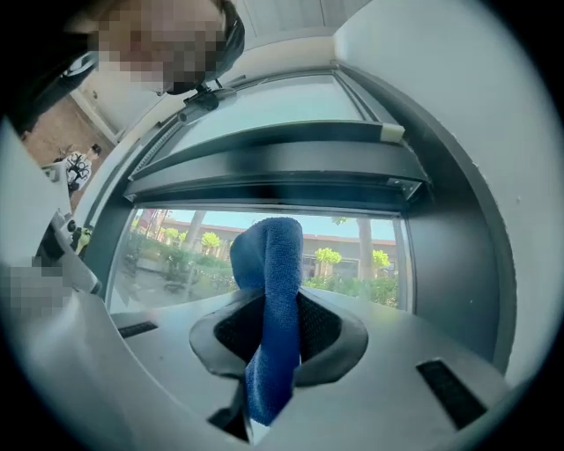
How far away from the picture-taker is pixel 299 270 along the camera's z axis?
96mm

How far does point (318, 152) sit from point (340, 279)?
201 millimetres

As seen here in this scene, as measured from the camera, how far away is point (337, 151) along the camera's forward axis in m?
0.153

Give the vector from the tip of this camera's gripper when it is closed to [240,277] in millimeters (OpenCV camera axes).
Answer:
(-33, -1, 11)

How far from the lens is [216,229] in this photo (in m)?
0.292

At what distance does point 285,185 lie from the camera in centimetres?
21.2

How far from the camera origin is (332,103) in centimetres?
31.5

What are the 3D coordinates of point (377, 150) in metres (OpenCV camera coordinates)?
(0.126, -0.096, 0.141)

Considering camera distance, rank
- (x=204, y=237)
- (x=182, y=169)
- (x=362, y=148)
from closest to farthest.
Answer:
(x=362, y=148) < (x=182, y=169) < (x=204, y=237)

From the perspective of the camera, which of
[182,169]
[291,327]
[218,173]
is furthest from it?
[182,169]

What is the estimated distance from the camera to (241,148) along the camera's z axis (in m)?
0.201

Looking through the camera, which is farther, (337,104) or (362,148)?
(337,104)

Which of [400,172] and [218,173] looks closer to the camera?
[400,172]

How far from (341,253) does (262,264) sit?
164 mm

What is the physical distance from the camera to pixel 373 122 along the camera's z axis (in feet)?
0.451

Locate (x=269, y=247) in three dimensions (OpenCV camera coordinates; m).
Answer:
(-0.010, 0.020, 0.103)

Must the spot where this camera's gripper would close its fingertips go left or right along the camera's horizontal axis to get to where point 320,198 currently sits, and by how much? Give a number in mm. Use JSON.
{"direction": "right", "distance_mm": 65}

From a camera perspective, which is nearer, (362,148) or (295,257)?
(295,257)

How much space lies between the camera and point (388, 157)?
0.132 metres

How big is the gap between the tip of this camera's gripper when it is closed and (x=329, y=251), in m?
0.149

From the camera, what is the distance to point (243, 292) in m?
0.092

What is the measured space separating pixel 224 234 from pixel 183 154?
201mm

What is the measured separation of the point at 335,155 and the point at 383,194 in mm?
97

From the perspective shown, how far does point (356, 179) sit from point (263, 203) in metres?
0.151

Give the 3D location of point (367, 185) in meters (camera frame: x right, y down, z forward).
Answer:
(0.130, -0.057, 0.178)

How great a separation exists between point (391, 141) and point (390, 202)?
9.0 centimetres

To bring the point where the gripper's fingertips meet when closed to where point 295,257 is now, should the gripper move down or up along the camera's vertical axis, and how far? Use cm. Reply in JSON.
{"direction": "up", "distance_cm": 2.7}
